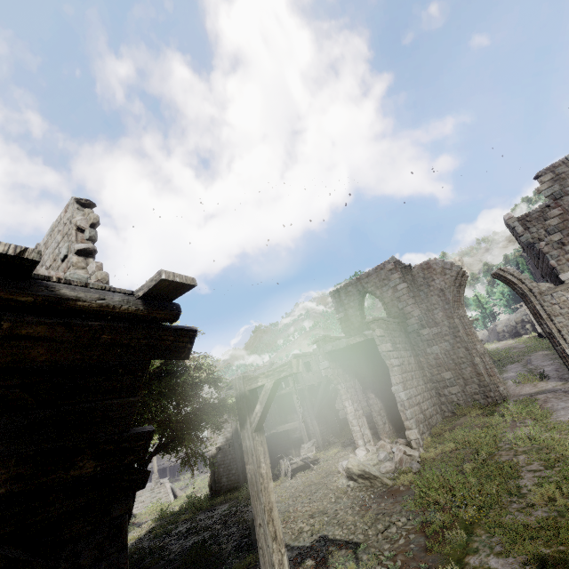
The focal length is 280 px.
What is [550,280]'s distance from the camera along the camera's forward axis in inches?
720

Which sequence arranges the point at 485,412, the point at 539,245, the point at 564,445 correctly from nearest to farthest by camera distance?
the point at 564,445 → the point at 485,412 → the point at 539,245

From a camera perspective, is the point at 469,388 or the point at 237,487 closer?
the point at 469,388

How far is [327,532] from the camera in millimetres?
9039

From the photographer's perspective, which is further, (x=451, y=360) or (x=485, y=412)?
(x=451, y=360)

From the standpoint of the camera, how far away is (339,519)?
377 inches

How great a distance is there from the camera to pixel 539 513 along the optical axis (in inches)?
255

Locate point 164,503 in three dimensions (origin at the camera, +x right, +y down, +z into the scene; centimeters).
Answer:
(-1117, 2047, 2658)

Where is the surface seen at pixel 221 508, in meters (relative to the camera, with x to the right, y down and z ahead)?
(-3.68, 13.17, 16.69)

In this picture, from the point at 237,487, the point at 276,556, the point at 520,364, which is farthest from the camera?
the point at 520,364

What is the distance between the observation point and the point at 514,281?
639 inches

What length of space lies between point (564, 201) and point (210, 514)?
26.5 m

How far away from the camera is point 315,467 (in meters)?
17.8

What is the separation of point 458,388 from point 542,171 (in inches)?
531

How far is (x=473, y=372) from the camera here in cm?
1688

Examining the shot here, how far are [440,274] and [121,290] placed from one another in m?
19.9

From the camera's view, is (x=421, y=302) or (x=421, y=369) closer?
(x=421, y=369)

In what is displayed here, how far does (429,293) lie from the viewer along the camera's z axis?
19.2m

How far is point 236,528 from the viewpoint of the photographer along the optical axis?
1228 cm

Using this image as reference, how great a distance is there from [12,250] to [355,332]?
21313mm

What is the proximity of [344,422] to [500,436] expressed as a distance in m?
26.9

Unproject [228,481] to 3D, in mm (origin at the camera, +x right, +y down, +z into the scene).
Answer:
(-4306, 15261, 22047)

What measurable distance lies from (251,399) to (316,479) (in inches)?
510
